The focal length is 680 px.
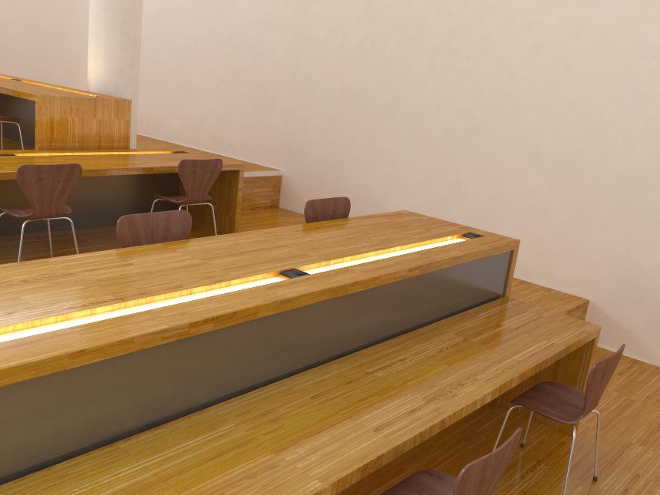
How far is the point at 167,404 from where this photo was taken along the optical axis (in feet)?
6.72

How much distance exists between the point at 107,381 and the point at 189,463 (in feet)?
1.04

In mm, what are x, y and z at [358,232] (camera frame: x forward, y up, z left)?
(3453, 78, -145)

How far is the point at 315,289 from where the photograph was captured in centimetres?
246

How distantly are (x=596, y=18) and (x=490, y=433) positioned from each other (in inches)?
117

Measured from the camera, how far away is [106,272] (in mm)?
2370

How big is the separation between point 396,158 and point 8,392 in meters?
4.60

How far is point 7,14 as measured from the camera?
7.88 meters

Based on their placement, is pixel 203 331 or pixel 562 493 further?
pixel 562 493

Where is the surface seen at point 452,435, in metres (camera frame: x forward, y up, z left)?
(3.42, -0.94, -0.61)

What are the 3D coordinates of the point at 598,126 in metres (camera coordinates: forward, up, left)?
(4.78, 0.84, -1.86)

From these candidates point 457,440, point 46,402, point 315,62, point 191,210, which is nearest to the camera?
point 46,402

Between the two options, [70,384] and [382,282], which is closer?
[70,384]

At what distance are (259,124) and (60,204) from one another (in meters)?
3.27

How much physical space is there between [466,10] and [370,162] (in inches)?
58.7

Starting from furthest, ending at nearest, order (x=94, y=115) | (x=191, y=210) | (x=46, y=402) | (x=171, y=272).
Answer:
1. (x=191, y=210)
2. (x=94, y=115)
3. (x=171, y=272)
4. (x=46, y=402)

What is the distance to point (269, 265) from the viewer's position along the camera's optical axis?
2695 mm

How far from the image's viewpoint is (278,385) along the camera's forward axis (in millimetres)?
2379

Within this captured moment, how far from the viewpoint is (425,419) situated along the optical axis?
2.27 meters

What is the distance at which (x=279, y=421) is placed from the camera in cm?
214

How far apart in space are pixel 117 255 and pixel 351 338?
0.97m

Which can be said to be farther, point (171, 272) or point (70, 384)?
point (171, 272)

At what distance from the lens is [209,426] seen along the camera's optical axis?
2.06 metres
